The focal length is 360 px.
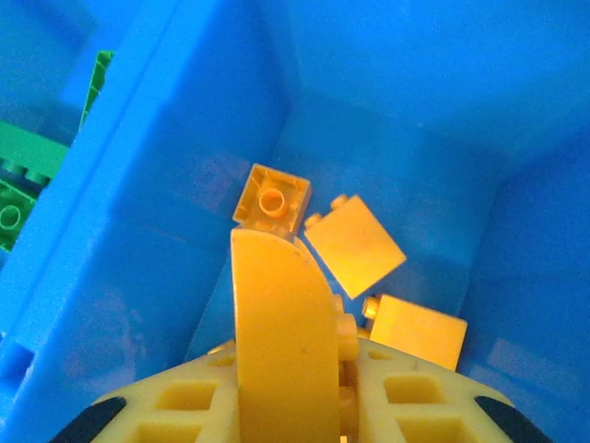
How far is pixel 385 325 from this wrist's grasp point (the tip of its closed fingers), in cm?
7.8

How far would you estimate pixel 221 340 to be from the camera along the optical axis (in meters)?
0.20

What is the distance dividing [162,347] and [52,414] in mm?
60

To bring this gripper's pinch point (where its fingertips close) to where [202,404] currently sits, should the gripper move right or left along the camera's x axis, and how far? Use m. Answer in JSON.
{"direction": "left", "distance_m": 0.020}

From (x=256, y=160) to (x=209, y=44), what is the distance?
0.266 feet

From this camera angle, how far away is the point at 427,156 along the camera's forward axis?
0.20m

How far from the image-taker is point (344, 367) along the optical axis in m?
0.08

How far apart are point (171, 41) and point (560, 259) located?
0.14m

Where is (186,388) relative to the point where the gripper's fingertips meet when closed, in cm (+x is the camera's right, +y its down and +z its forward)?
(-2.3, -0.3, -2.2)

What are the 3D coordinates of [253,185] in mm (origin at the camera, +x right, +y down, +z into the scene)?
(-22, -19, 191)

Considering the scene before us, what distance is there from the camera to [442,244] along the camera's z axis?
0.636 feet

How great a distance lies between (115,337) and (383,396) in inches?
3.97

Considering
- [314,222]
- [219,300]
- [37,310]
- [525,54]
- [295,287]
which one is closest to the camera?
[295,287]

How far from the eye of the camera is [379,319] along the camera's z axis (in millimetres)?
160

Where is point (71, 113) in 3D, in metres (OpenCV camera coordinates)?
(-0.147, -0.071, 0.234)

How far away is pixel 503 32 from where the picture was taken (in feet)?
0.41

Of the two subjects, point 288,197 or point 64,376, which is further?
point 288,197

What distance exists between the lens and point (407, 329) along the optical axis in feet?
0.52

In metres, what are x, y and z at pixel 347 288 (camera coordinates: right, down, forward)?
(0.023, 0.030, 0.165)

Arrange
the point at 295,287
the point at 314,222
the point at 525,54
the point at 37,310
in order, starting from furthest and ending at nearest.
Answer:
the point at 314,222
the point at 525,54
the point at 37,310
the point at 295,287

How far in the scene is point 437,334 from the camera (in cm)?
15.7

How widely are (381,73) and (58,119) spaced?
0.676 feet

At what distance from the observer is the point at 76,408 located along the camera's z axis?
0.386 ft

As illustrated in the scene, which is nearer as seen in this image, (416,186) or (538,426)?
(538,426)

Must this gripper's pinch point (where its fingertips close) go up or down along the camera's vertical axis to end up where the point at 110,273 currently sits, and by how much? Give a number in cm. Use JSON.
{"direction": "up", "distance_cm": 1.9}

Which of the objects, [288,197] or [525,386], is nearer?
[525,386]

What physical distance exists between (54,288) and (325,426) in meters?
0.08
